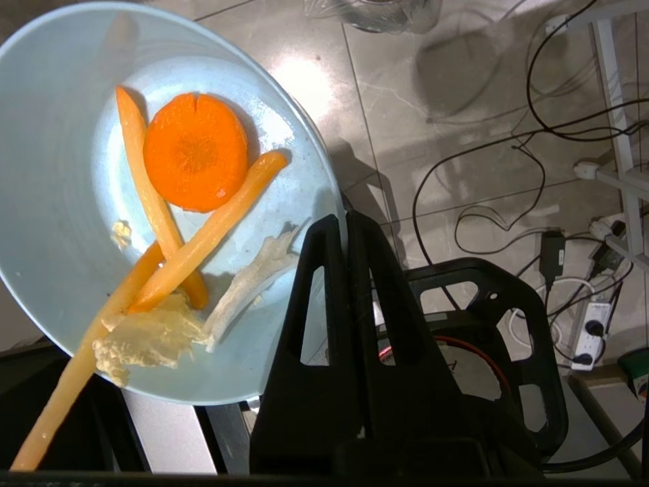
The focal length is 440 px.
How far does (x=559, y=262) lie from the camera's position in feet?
3.68

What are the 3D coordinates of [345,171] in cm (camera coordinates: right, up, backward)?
(5.4, 18.2, -110.1)

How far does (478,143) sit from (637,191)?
346 millimetres

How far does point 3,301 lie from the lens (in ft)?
3.44

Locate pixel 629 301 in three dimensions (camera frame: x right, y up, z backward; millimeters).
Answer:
(825, -157, -1187)

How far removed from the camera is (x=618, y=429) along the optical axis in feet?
3.54

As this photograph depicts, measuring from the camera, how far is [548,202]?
1105 millimetres

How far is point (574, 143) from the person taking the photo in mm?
1043

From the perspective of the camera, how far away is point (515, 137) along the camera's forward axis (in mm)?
1051

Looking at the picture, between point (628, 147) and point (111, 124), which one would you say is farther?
point (628, 147)

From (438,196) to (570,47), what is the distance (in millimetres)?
432

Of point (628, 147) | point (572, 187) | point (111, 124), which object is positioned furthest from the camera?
point (572, 187)

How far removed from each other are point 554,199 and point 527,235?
4.26 inches

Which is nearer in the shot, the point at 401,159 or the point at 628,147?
the point at 628,147

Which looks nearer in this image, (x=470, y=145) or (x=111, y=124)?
(x=111, y=124)

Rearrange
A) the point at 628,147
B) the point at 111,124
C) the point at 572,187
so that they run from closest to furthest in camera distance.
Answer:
the point at 111,124 < the point at 628,147 < the point at 572,187

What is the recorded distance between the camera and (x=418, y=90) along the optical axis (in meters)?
1.03

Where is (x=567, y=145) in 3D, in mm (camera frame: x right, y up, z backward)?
(581, 235, -1046)

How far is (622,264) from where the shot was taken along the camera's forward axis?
1134mm

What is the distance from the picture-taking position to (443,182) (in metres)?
1.10

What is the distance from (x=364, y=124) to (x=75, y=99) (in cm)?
91.4

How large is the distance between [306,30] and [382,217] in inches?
19.20

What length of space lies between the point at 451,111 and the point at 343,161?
28.1 cm
